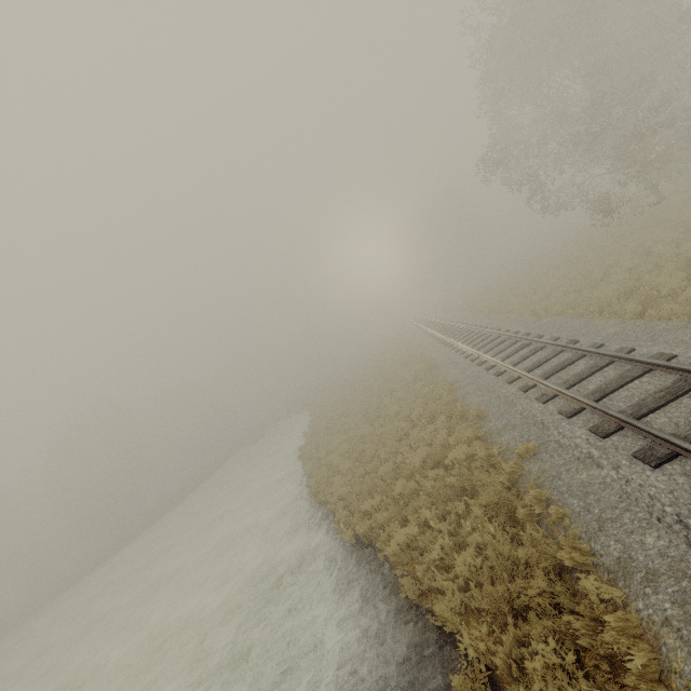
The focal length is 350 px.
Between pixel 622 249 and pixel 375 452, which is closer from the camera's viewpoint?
pixel 375 452

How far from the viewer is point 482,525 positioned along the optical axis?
720 centimetres

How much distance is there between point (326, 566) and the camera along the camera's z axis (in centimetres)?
987

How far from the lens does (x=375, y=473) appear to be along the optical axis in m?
12.6

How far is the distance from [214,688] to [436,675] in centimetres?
663

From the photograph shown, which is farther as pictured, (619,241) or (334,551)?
(619,241)

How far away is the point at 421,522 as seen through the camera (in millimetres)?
8297

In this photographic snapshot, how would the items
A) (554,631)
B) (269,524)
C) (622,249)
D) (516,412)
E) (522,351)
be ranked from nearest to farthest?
1. (554,631)
2. (516,412)
3. (522,351)
4. (269,524)
5. (622,249)

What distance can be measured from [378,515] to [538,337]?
29.9 ft

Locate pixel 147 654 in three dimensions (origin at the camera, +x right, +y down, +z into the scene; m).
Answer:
(-7.19, 11.22, 12.53)

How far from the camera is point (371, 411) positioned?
2017 centimetres

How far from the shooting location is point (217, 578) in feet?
48.0

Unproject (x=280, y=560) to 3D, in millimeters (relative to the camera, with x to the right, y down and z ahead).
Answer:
(-2297, 7574, 12148)

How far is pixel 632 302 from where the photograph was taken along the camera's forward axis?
10844 millimetres

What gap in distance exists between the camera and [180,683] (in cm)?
961

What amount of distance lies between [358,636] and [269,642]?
10.6ft

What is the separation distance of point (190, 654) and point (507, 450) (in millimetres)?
11379

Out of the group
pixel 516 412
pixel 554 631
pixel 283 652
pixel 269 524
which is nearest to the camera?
pixel 554 631

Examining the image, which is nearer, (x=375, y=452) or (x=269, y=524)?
(x=375, y=452)
